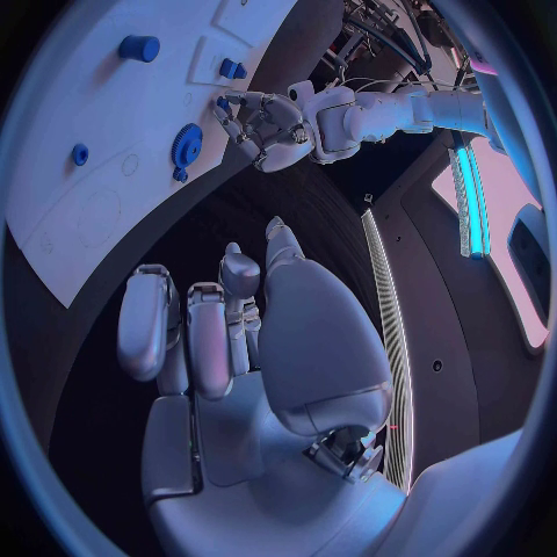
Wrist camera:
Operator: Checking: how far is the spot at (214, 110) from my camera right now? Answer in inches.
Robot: ~7.5 inches
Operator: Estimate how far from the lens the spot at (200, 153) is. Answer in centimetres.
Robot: ~24.6 centimetres
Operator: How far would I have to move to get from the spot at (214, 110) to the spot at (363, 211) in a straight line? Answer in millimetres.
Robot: ~3431 millimetres
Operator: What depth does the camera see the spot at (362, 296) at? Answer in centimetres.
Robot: ~152.9 centimetres
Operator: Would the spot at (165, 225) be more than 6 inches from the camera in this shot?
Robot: Yes
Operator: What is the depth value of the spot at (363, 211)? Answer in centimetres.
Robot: ~285.6 centimetres
